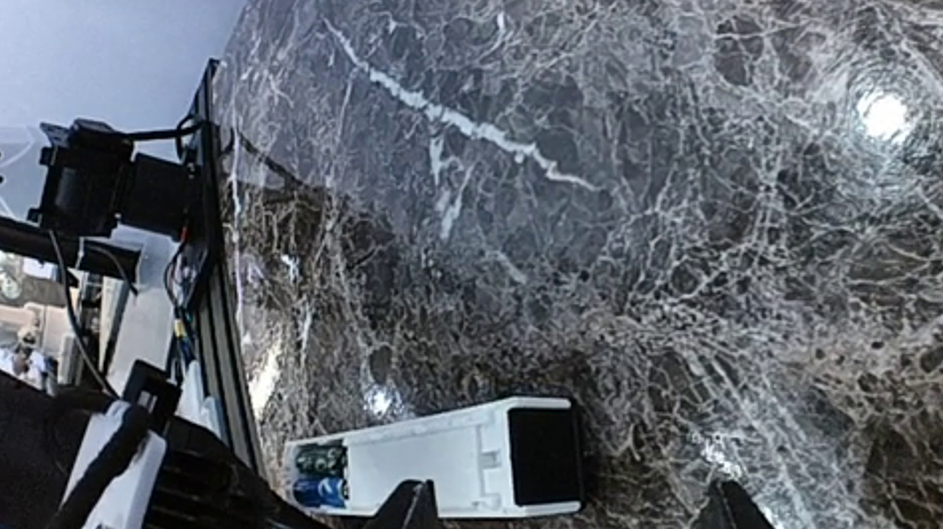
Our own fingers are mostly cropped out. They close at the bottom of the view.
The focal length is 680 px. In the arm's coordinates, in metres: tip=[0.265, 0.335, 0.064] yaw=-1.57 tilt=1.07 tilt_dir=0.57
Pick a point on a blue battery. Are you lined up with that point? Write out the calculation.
Blue battery: at (315, 494)
Spot straight below the gripper: (753, 485)
Gap right in the image ≈ -0.166 m
Gap up in the image ≈ -0.014 m
Image right, in the arm's axes = (cos(yaw), sin(yaw)) = (cos(-1.57), sin(-1.57)) = (0.001, -1.000)
Image up, in the arm's axes = (-sin(yaw), cos(yaw)) = (1.000, 0.001)
Move = gap right × image right + gap up × image up = -0.166 × (0.001, -1.000) + (-0.014) × (1.000, 0.001) = (-0.014, 0.166) m
New position = tip + move = (0.265, 0.335) + (-0.014, 0.166) = (0.251, 0.501) m
Length of the move = √((-0.014)² + 0.166²) = 0.167 m
Lined up (within 0.02 m)? 0.167 ≥ 0.02, so no
